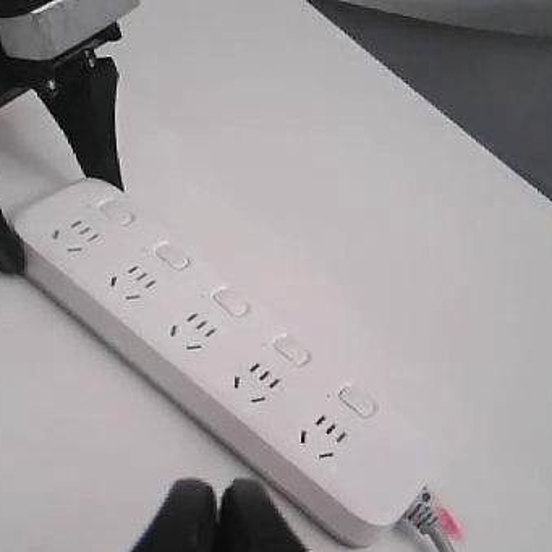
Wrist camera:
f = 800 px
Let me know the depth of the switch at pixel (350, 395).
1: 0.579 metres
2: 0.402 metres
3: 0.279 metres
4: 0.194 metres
2
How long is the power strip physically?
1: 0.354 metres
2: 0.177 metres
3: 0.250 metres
3
